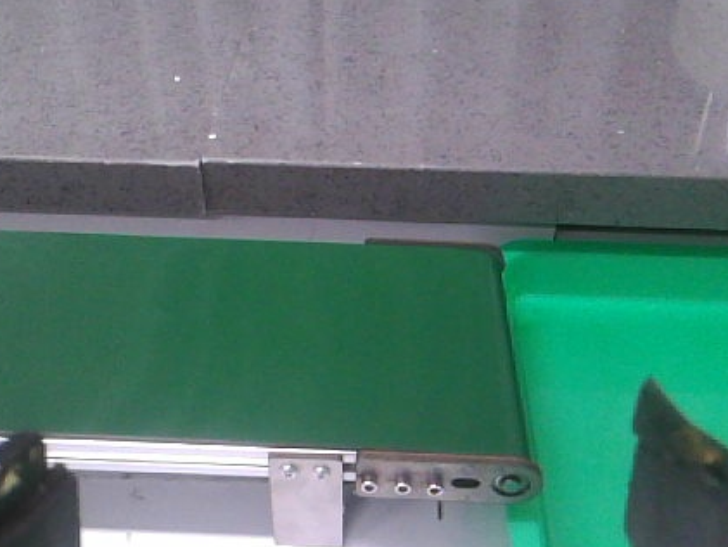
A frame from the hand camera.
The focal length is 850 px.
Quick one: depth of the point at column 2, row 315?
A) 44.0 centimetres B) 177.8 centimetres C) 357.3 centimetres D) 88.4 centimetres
A)
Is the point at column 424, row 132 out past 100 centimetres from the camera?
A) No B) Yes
A)
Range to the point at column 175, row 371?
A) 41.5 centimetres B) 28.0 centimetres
A)
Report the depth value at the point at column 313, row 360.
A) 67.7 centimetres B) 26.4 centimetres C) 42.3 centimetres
C)
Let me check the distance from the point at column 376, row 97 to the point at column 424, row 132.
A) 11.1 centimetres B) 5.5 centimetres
B)
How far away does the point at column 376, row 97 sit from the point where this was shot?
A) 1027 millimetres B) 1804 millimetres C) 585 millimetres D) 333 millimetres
C)
